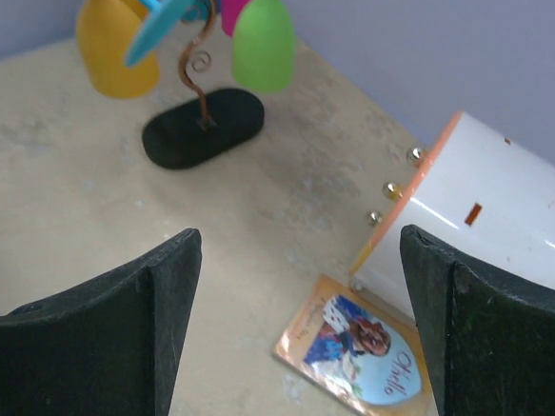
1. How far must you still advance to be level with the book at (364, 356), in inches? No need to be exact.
It's 2 inches.
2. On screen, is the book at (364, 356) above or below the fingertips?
In the photo, the book at (364, 356) is below the fingertips.
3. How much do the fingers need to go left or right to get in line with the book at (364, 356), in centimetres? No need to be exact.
Roughly 8 centimetres right for the book at (364, 356).
